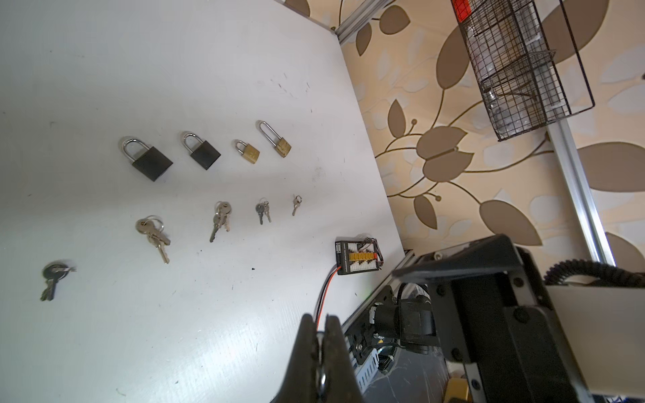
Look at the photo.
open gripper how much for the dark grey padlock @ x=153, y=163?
approximately 31 mm
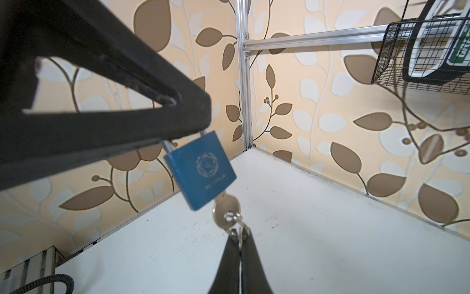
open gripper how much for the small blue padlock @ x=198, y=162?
approximately 23 mm
